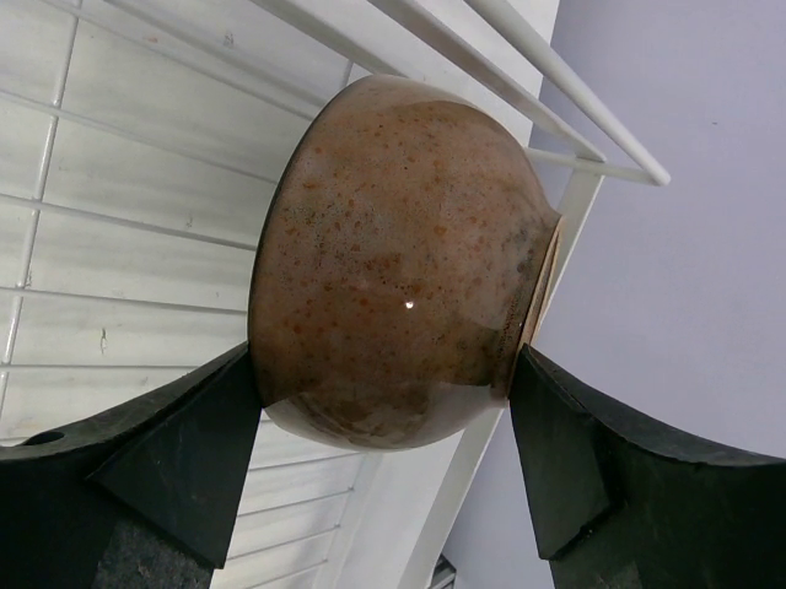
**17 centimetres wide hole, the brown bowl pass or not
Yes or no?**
Yes

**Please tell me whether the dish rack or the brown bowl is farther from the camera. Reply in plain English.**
My answer is the dish rack.

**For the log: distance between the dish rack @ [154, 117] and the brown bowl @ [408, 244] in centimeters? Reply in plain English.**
About 13.2 centimetres apart.

